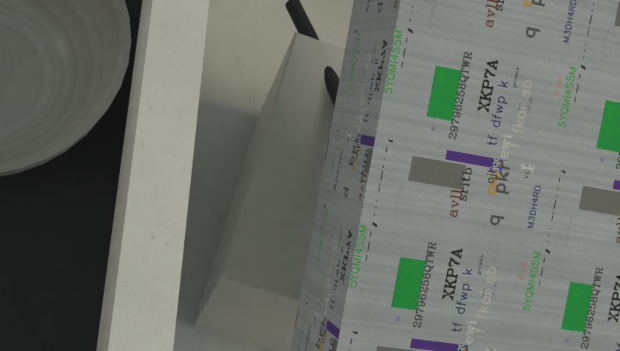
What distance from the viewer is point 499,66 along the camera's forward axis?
0.901 feet

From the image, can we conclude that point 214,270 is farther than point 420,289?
Yes

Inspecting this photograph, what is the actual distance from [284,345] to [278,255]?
0.069 meters

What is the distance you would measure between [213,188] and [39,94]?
0.285ft

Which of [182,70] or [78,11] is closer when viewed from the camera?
[182,70]

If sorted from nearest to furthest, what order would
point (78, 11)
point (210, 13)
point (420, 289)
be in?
point (420, 289) → point (78, 11) → point (210, 13)

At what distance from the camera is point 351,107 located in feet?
0.952

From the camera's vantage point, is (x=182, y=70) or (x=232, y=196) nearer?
(x=182, y=70)

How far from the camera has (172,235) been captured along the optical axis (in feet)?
0.736

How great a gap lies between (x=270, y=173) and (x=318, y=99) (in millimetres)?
37

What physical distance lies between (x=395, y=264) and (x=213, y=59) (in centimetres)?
23.6

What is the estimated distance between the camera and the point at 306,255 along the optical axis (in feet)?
1.233

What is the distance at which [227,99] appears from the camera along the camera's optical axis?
48.0cm

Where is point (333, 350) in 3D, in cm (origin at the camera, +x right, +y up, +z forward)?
(0.6, -4.6, 27.2)

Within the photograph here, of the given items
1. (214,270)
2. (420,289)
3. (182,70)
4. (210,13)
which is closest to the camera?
(182,70)

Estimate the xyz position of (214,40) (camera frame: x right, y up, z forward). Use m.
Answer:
(-0.045, 0.063, 0.489)

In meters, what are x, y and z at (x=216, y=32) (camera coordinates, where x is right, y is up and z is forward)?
(-0.044, 0.067, 0.491)

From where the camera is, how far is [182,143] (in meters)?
0.233

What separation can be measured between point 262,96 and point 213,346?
11.9 centimetres

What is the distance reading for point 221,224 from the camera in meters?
0.458

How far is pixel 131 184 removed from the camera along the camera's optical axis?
0.226m

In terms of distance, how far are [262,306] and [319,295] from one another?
0.099 m

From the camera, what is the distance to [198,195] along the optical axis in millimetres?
460
